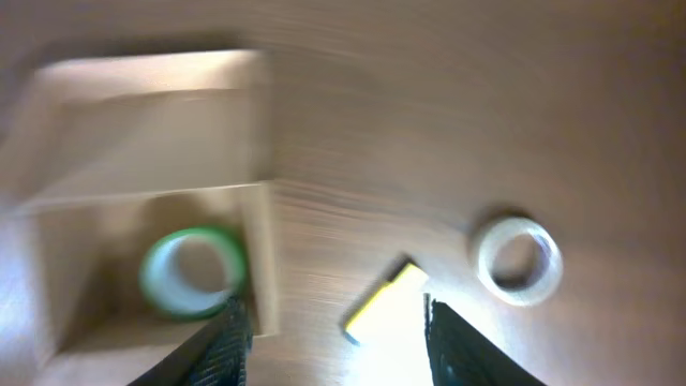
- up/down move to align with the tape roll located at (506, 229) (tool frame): down 0.141 meters
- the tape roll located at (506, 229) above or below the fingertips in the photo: above
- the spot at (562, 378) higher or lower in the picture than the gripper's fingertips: lower
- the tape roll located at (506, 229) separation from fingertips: 0.375 meters
